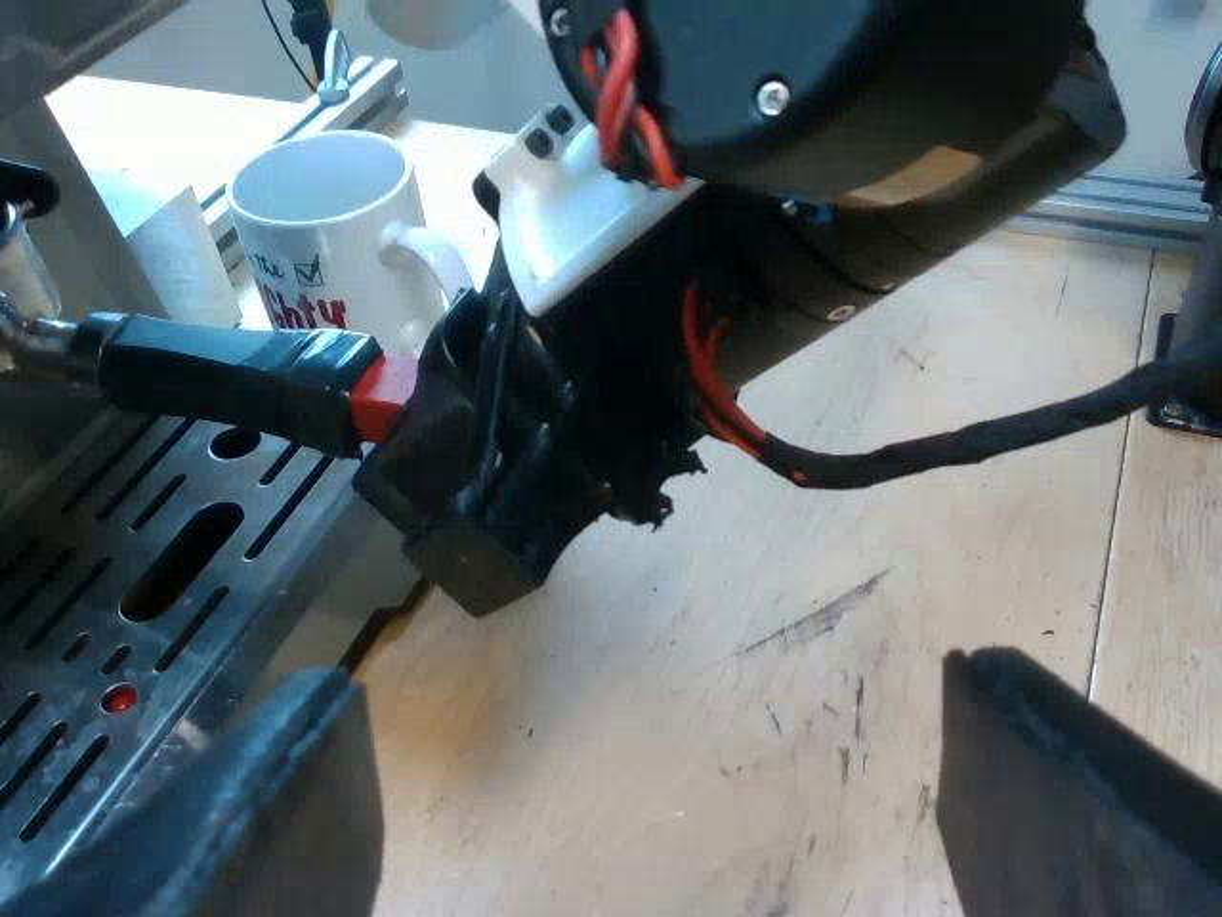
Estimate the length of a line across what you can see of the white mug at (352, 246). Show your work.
Actual size ≈ 8.0 cm
Endpoints: (260, 293), (423, 211)
Apparent size = √((423 − 260)² + (293 − 211)²) = 182 px
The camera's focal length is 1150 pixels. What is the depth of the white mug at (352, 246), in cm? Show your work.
Distance from the camera = focal length × actual size / apparent size = 1150 × 8.0 / 182 = 50.5 cm
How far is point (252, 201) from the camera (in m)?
0.517
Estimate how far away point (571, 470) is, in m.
0.281
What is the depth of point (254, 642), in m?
0.371
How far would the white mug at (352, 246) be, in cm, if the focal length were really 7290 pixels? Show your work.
Distance from the camera = focal length × actual size / apparent size = 7290 × 8.0 / 182 = 320.4 cm
